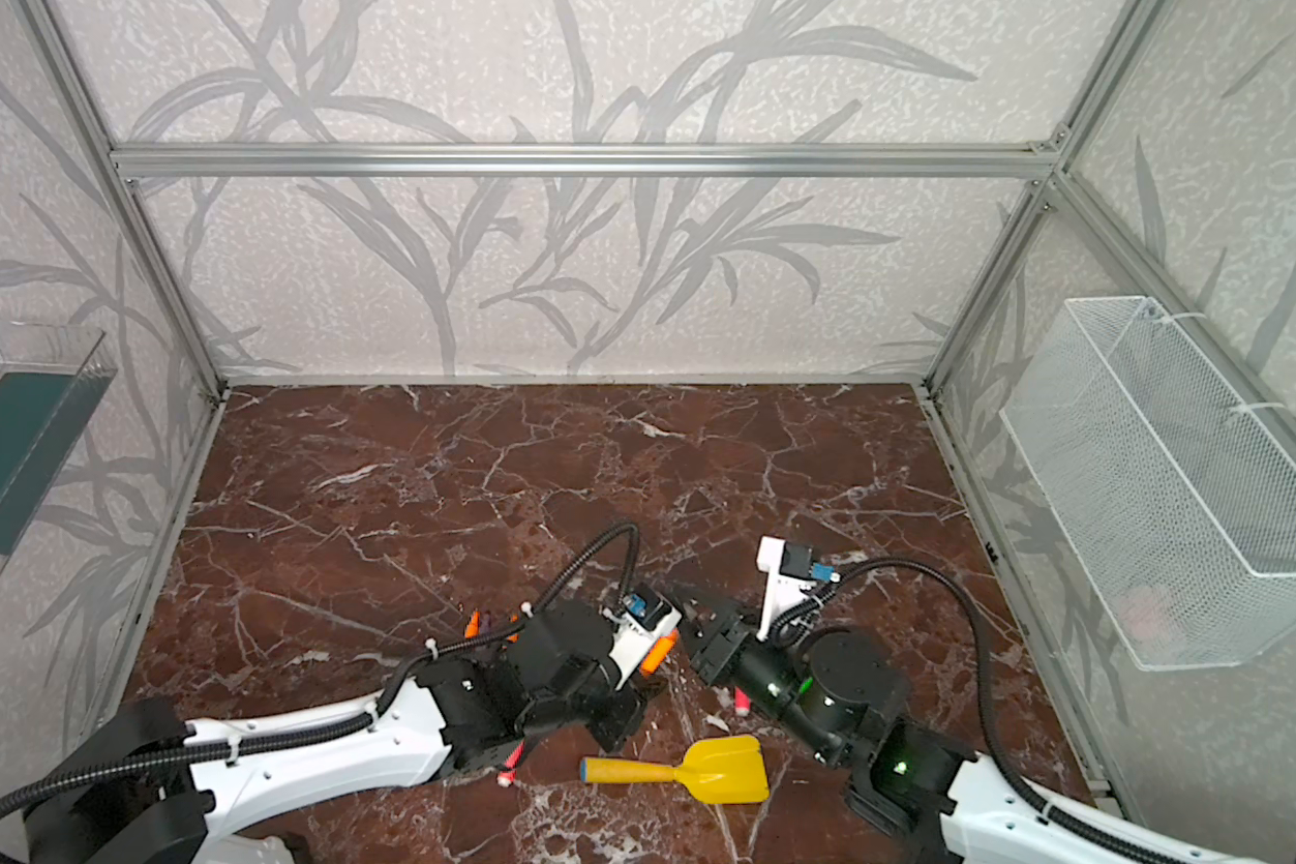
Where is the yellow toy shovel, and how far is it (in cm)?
(717, 770), 84.0 cm
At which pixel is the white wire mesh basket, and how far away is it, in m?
(1184, 554), 0.784 m
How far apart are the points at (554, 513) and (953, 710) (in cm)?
54.6
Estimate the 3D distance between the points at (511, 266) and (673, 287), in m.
0.247
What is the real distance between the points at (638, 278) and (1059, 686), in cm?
77.3
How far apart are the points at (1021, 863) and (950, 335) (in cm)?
87.6
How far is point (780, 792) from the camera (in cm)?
83.9
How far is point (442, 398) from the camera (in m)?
1.222
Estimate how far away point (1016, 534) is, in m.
1.101
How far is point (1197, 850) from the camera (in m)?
0.477
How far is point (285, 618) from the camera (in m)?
0.973
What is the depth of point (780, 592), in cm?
67.5
